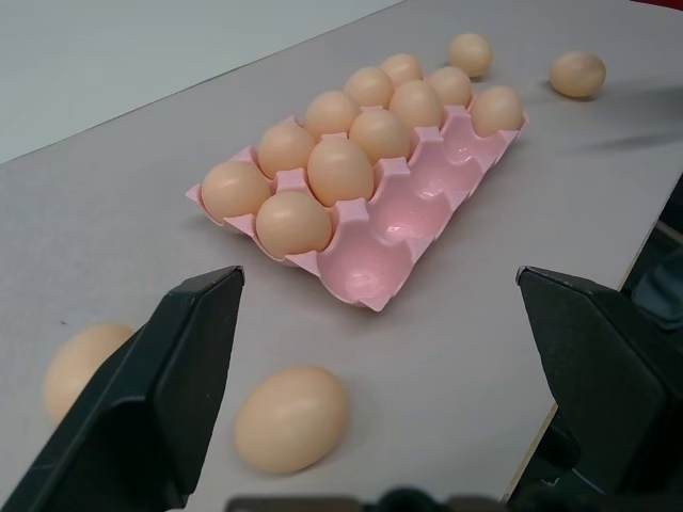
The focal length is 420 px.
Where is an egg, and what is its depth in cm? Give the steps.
Pixel: (292, 420)
Edge pixels: (238, 454), (344, 388)
Apparent size = sqrt((344 - 238)^2 + (454 - 388)^2) = 125 px
Physical size: about 5.0 cm
Distance = focal length * physical size / apparent size = 420 * 5.0 / 125 = 16.8 cm
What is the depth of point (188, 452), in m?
0.07
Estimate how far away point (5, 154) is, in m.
0.30
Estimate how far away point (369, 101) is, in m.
0.30
